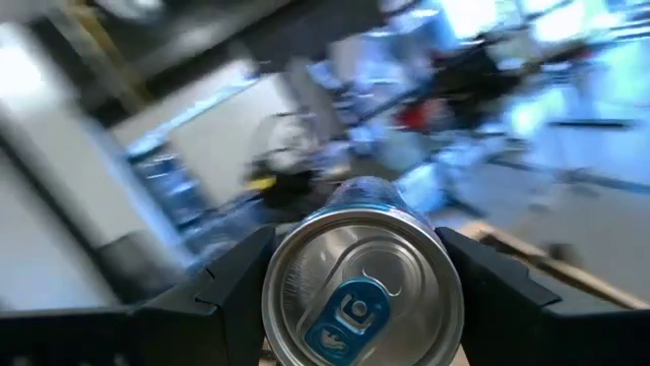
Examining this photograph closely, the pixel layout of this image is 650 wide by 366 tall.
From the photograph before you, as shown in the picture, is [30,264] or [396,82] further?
[396,82]

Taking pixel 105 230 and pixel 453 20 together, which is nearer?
pixel 105 230

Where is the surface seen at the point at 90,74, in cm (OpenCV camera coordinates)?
(-219.9, -98.7, 298.1)

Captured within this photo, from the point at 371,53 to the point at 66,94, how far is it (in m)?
2.91

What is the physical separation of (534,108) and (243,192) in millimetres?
3047

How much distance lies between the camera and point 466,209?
2.69m

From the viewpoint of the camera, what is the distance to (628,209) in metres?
1.84

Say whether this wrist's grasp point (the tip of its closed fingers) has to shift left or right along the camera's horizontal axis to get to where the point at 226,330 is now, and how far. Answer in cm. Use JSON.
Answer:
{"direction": "left", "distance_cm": 2.9}

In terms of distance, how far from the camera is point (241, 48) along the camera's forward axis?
10.505 feet

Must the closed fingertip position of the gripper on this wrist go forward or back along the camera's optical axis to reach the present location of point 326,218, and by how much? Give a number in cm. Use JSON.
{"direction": "back", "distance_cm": 2.2}

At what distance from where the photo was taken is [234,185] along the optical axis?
3152mm

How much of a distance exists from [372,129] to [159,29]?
2.25m

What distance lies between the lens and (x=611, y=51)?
324.1 cm

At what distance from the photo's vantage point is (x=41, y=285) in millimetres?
2392

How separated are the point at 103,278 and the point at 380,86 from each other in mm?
3132

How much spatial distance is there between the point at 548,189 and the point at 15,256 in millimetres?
3891

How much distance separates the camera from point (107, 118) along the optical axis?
3078mm

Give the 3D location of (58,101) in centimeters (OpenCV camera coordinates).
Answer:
(-244.2, -72.9, 291.4)

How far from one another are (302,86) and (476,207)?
1977 mm

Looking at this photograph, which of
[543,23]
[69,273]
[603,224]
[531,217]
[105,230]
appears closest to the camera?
[603,224]

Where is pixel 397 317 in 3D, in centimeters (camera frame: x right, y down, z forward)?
(1.7, 3.4, 8.2)

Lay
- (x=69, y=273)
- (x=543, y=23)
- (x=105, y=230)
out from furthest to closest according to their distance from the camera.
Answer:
(x=543, y=23), (x=105, y=230), (x=69, y=273)

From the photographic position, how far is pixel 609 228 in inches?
70.38

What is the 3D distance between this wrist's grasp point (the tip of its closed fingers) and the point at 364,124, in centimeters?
347.5

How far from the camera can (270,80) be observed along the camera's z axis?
308.0cm

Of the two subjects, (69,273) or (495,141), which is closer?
(69,273)

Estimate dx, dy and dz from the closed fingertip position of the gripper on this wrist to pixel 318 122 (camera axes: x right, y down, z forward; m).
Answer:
(-0.061, -0.258, 1.202)
